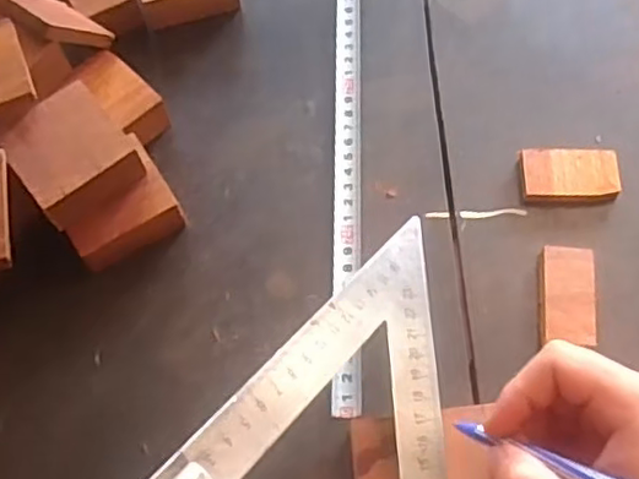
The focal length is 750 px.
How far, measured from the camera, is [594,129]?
17.60 inches

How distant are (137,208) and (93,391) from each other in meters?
0.096

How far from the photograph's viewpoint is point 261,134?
45.6 cm

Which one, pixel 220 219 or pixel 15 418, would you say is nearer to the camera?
pixel 15 418

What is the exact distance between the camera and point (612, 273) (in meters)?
0.410

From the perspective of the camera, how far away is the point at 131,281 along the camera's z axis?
0.420 m

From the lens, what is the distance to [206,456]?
0.998ft

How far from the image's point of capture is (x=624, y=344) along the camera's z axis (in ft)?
1.286

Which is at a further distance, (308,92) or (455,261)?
(308,92)

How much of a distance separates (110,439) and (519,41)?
337 millimetres

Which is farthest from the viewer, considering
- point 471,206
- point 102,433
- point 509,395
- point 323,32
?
point 323,32

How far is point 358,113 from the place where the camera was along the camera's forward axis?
45.6cm

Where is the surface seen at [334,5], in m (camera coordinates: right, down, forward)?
(0.010, -0.156, 0.485)

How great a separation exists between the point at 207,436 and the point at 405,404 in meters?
0.094

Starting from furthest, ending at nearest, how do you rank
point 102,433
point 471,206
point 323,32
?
1. point 323,32
2. point 471,206
3. point 102,433

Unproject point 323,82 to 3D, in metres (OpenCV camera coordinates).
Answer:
(0.003, -0.099, 0.464)

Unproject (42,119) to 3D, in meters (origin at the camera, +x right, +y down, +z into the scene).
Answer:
(-0.147, -0.065, 0.400)

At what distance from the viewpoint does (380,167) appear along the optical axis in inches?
17.37

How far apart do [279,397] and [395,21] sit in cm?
27.3

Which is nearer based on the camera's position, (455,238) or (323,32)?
(455,238)

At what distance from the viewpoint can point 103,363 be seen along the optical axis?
0.404 metres

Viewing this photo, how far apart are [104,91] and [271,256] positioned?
138mm

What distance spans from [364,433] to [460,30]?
0.878 ft
